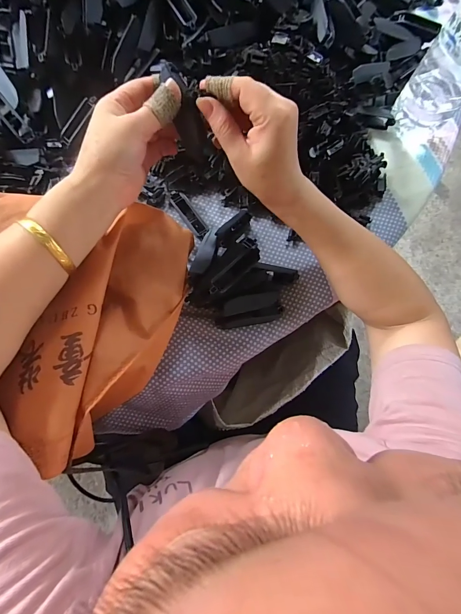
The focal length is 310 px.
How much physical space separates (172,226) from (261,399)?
0.353m

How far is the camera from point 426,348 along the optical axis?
310 millimetres

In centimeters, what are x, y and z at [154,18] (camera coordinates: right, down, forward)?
(-9.1, -34.6, 37.5)

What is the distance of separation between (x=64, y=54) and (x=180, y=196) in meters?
0.212

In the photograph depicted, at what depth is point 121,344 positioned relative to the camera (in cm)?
28.7

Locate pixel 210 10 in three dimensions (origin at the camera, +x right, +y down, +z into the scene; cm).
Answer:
(-2.4, -35.1, 37.1)

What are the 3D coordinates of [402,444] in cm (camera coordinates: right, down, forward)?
(14.2, 11.3, 25.7)

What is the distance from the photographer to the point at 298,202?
0.942 feet

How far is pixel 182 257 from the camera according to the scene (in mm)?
323

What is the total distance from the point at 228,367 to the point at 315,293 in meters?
0.132

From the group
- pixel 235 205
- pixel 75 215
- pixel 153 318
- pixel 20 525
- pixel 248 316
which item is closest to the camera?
pixel 20 525

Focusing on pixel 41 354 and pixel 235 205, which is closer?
pixel 41 354

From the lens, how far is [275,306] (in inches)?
13.92

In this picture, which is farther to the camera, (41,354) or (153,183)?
(153,183)

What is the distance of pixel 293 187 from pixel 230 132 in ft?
0.230

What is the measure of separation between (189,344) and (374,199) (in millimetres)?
292

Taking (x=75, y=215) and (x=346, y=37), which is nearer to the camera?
(x=75, y=215)

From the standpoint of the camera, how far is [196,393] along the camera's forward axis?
376 mm

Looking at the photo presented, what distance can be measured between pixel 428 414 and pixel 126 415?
0.310 metres

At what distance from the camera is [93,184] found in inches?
9.46

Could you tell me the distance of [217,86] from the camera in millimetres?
250

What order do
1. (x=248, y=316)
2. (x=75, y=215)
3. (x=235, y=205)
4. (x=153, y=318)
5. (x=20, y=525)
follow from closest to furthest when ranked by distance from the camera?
(x=20, y=525), (x=75, y=215), (x=153, y=318), (x=248, y=316), (x=235, y=205)

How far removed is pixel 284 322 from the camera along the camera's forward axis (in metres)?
0.358
